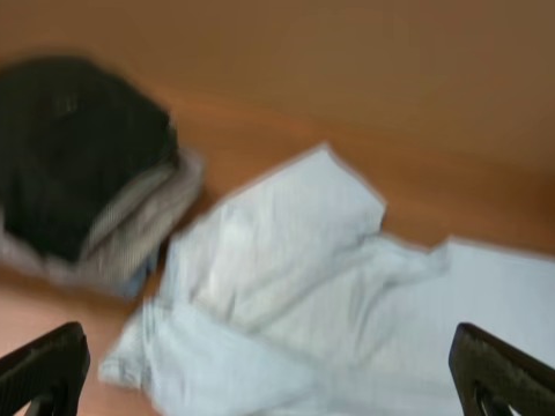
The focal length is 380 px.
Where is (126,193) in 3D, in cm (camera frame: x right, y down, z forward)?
(-15.7, -1.5, 38.8)

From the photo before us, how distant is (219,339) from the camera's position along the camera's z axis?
1.338ft

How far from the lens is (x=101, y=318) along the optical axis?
407 millimetres

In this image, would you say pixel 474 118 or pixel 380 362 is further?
pixel 474 118

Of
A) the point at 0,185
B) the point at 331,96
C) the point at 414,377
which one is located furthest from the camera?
the point at 331,96

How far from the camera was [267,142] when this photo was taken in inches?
24.84

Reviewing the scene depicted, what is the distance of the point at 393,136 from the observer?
709 millimetres

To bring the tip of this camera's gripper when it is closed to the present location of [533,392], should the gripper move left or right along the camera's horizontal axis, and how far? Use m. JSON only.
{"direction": "right", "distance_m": 0.048}

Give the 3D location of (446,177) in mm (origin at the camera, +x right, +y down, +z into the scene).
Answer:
(309, -56, 686)

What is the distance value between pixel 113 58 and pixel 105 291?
0.39 m

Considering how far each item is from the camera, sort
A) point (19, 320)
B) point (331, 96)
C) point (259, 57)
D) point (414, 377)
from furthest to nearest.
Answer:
point (331, 96) → point (259, 57) → point (414, 377) → point (19, 320)

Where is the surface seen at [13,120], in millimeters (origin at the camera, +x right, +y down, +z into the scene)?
(-247, -82, 345)

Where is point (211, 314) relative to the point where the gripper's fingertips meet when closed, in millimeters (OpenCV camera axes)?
(-76, 91, 343)

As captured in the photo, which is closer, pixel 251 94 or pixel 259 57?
pixel 259 57

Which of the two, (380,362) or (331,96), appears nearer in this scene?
(380,362)

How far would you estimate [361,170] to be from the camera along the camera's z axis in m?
0.64

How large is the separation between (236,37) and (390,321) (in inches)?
18.21

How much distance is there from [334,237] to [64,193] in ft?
1.16

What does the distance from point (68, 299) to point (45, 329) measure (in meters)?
0.04

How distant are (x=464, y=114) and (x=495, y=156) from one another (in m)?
0.14

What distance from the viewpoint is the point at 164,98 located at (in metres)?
0.64

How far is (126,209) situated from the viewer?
1.277 feet

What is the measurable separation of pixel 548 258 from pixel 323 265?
0.41 metres

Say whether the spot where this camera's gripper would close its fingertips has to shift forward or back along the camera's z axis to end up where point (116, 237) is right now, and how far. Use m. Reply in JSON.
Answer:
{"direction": "forward", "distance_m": 0.283}

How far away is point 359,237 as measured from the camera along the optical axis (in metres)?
0.56

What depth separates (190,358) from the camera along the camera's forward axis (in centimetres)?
38.5

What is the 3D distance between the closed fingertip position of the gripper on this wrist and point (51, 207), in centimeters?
30.6
